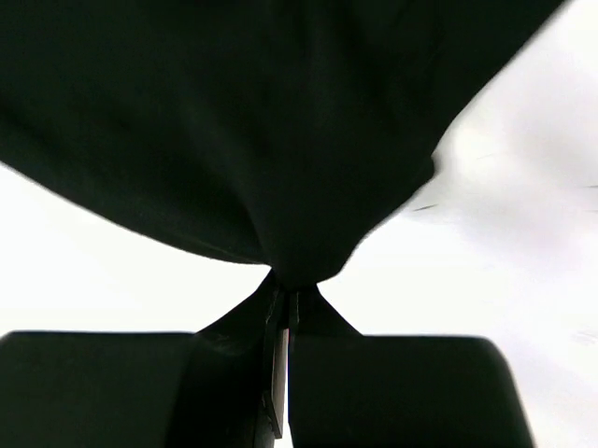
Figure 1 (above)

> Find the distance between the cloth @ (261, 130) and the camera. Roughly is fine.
7 inches
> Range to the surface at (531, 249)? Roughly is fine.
7 inches
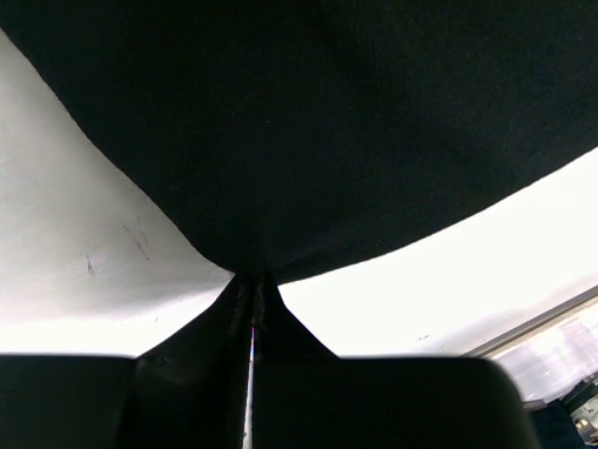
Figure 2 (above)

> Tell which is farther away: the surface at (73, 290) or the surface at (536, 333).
the surface at (536, 333)
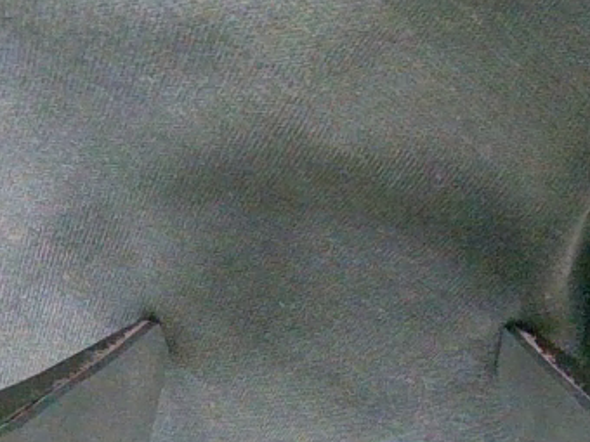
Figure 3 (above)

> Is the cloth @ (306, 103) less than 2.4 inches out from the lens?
no
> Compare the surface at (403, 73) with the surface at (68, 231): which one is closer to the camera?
the surface at (403, 73)
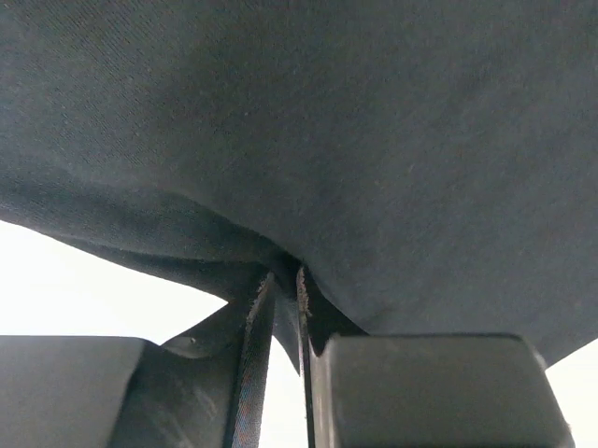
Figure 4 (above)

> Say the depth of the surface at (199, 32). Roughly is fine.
4 inches
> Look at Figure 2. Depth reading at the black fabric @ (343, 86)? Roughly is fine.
4 inches
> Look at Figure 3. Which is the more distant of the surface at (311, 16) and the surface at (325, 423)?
the surface at (325, 423)
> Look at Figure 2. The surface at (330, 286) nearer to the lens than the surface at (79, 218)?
no
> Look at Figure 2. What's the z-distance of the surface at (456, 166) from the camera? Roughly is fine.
6 inches
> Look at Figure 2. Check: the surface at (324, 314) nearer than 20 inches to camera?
yes
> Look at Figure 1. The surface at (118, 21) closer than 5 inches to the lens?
no
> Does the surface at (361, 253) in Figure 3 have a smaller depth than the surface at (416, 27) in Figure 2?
no
